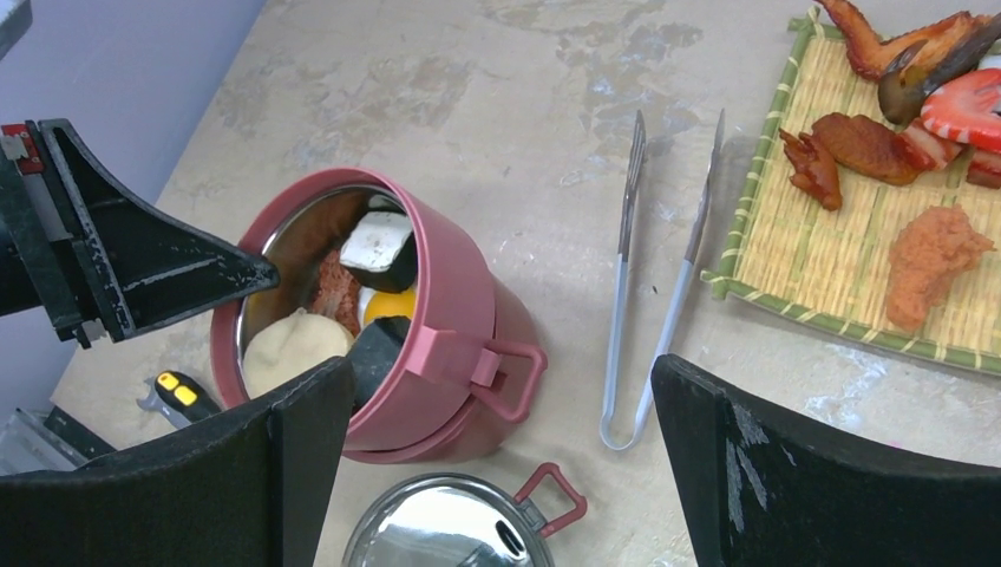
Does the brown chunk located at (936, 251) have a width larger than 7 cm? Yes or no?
no
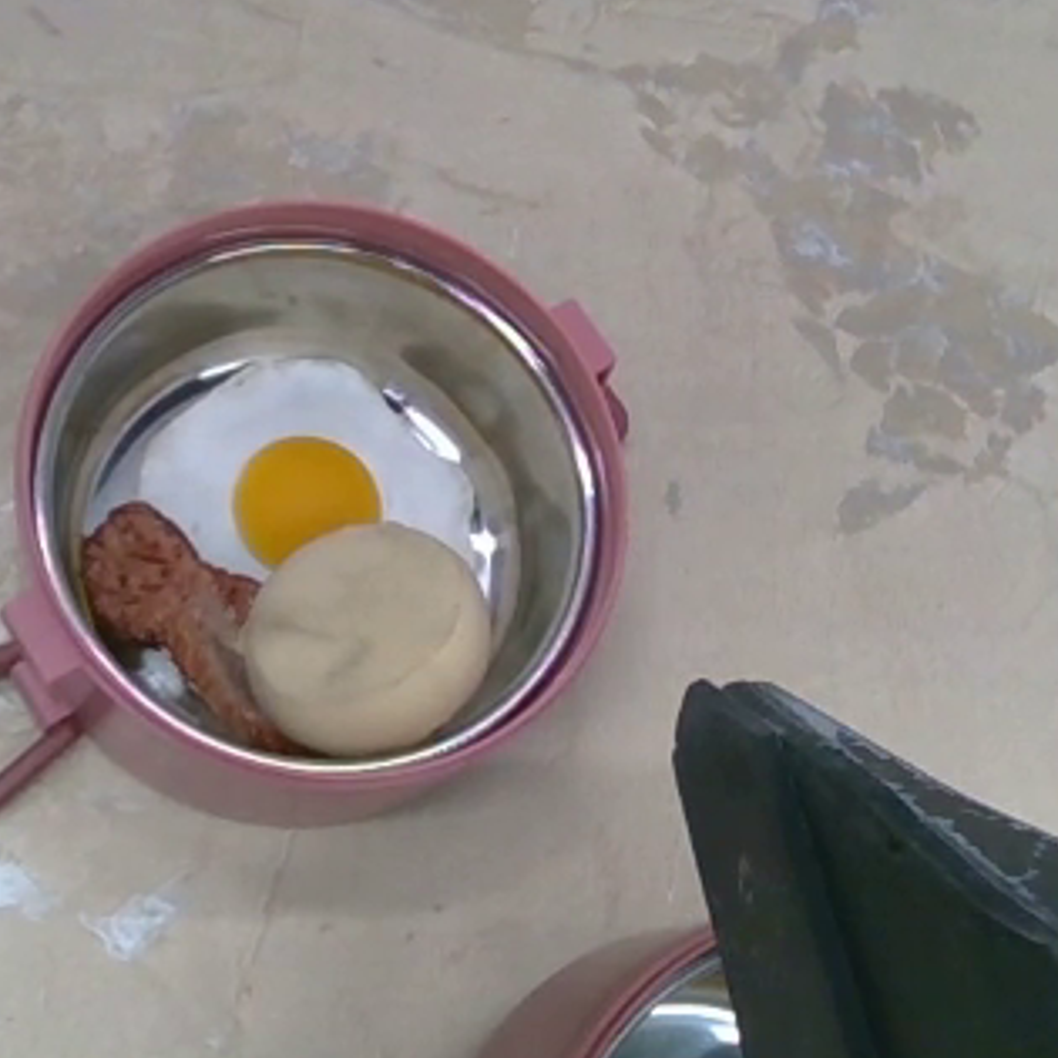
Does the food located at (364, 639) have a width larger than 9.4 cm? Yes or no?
no
